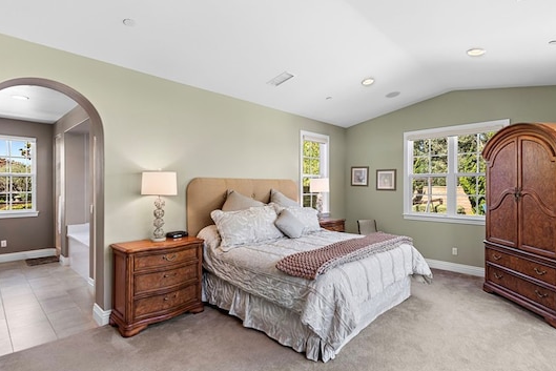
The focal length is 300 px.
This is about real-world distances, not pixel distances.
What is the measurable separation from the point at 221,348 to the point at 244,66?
112 inches

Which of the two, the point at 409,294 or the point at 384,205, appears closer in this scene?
the point at 409,294

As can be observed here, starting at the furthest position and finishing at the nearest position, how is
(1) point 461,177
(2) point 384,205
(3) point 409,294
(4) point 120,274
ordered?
(2) point 384,205 > (1) point 461,177 > (3) point 409,294 > (4) point 120,274

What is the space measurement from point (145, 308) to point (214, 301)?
72cm

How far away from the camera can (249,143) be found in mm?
4444

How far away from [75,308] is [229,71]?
10.3 ft

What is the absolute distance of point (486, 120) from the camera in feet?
14.1

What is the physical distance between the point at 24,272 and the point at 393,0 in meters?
6.02

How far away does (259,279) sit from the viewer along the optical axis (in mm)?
2743

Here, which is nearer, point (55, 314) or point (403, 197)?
point (55, 314)

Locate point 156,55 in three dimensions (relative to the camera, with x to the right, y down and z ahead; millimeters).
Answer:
(-1174, -1266, 3074)

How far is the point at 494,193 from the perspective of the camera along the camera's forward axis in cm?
362

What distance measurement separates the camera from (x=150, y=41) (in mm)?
2862

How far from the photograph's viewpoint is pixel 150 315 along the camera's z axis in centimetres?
290

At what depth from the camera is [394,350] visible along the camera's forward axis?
7.93 feet

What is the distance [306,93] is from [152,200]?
248cm

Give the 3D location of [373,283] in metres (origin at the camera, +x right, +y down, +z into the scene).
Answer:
(0.88, 0.89, 2.70)

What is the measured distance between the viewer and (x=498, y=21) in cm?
249

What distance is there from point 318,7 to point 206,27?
987 mm

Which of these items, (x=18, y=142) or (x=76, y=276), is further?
(x=18, y=142)

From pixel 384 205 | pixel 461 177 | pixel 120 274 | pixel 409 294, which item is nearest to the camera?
pixel 120 274

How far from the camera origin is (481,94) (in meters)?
4.35

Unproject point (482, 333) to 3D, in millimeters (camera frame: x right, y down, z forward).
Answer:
(1896, 1370, 2645)
